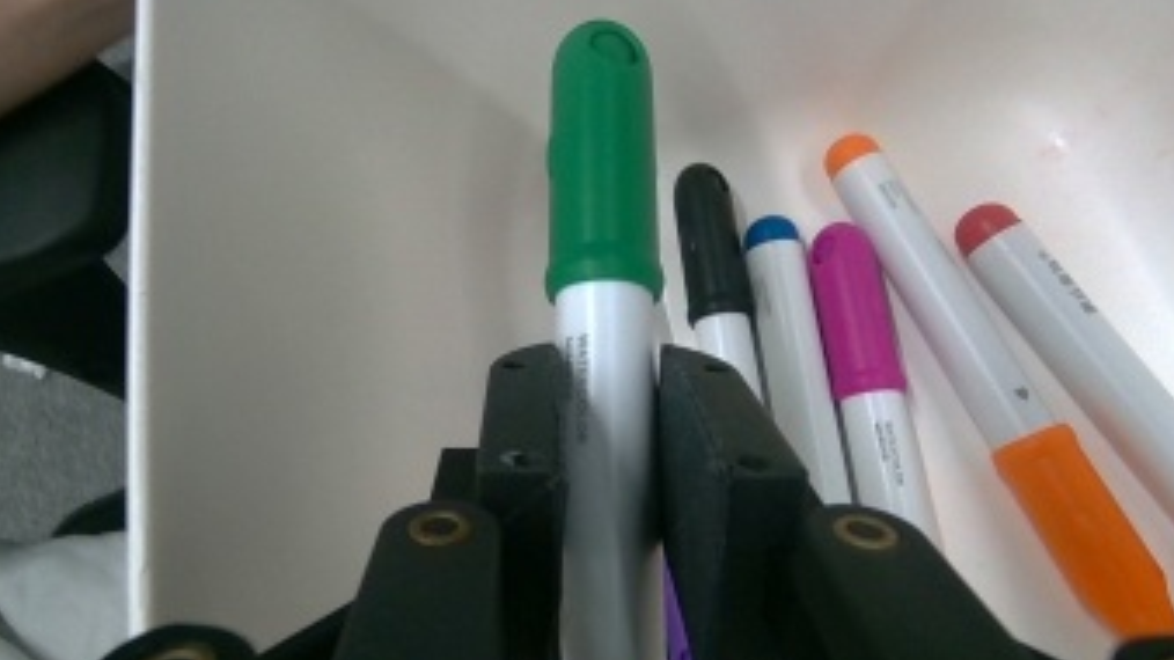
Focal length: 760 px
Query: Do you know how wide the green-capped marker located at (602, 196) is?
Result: 16 mm
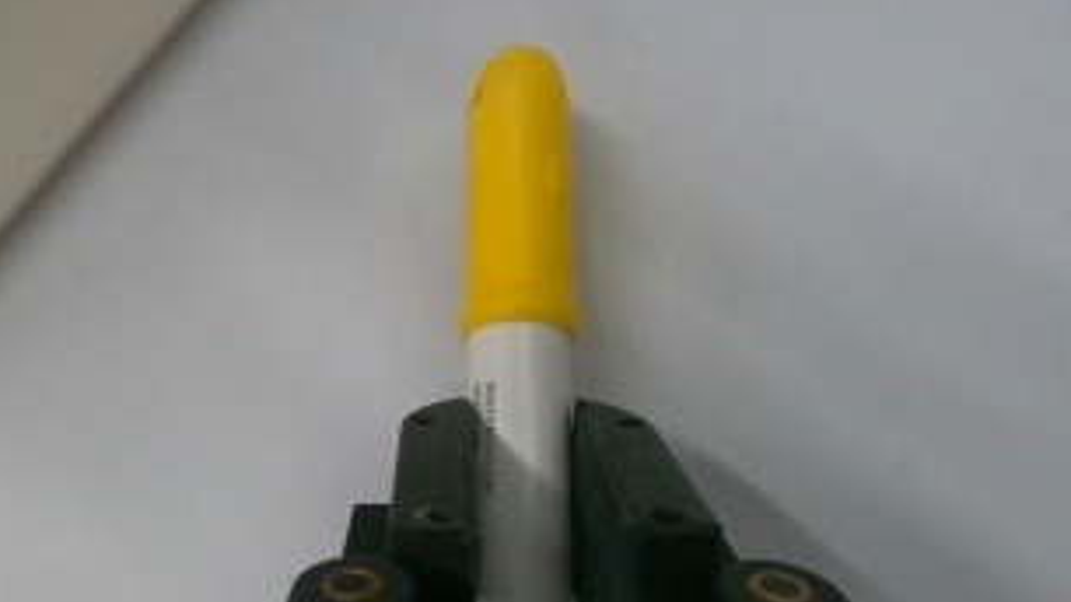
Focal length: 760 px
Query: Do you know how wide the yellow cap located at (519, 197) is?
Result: 13 mm
